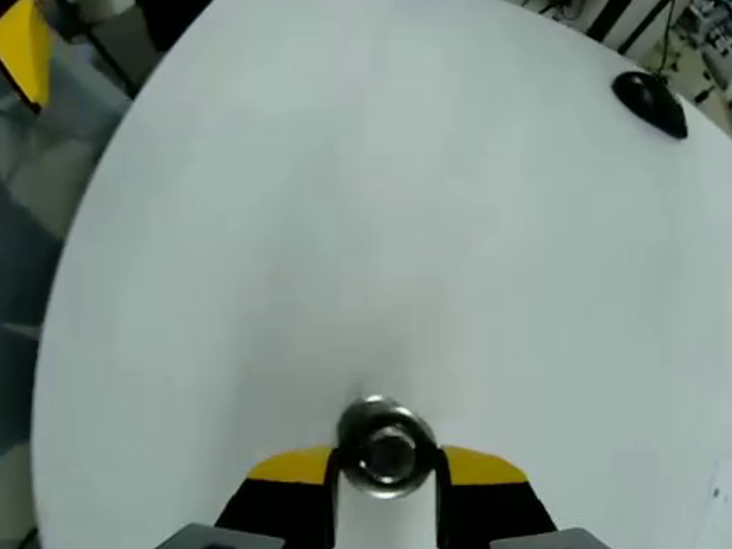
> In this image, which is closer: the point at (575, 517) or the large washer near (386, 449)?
the large washer near (386, 449)
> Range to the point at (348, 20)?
250 millimeters
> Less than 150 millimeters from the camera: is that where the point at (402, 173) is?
nope
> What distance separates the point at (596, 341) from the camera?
192 millimeters
